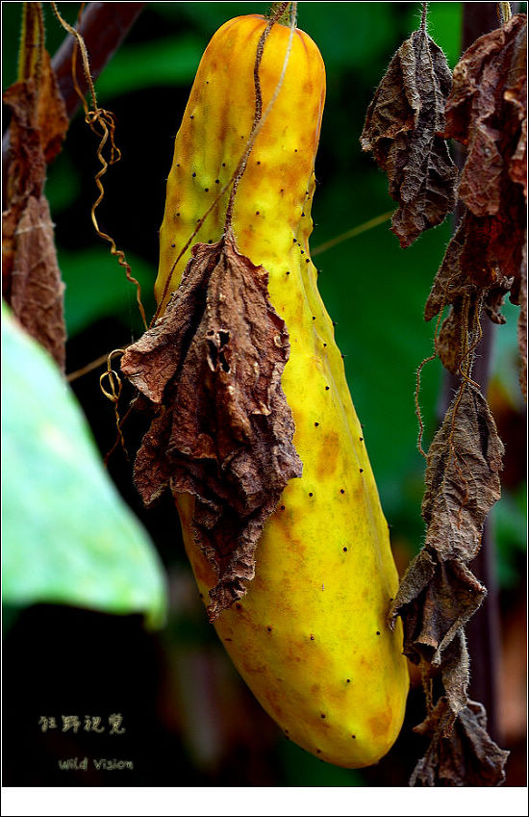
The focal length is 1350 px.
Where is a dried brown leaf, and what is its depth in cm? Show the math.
Location: (216, 409)
Opposite edges: (211, 247), (225, 605)
Size in the image = sqrt((225 - 211)^2 + (605 - 247)^2) = 358 px
True size ≈ 10.1 cm
Distance from the camera = focal length * true size / size in the image = 1350 * 10.1 / 358 = 38.1 cm
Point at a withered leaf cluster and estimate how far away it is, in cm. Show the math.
Location: (451, 588)
Opposite edges: (445, 784), (466, 383)
Size in the image = sqrt((466 - 445)^2 + (784 - 383)^2) = 402 px
True size ≈ 12.4 cm
Distance from the camera = focal length * true size / size in the image = 1350 * 12.4 / 402 = 41.6 cm
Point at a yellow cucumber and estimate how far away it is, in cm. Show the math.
Location: (335, 495)
Opposite edges: (237, 21), (346, 766)
Size in the image = sqrt((346 - 237)^2 + (766 - 21)^2) = 753 px
True size ≈ 22.5 cm
Distance from the camera = focal length * true size / size in the image = 1350 * 22.5 / 753 = 40.3 cm
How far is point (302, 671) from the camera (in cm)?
40.6
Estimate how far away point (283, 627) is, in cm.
40.3
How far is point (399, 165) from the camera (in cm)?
41.1
